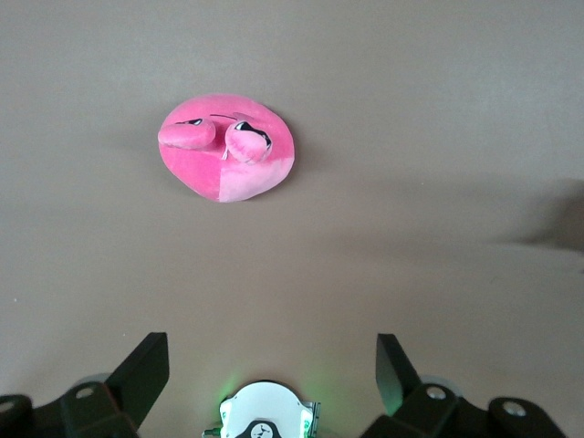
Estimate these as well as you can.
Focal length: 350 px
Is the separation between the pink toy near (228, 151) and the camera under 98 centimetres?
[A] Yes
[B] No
[A] Yes

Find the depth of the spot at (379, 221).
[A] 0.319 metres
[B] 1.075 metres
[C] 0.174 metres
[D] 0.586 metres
[D] 0.586 metres

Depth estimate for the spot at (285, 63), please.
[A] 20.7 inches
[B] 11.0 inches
[A] 20.7 inches

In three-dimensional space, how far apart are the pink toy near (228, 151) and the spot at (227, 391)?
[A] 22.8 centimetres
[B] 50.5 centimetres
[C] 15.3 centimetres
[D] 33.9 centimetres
[B] 50.5 centimetres

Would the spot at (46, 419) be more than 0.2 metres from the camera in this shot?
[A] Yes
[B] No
[B] No

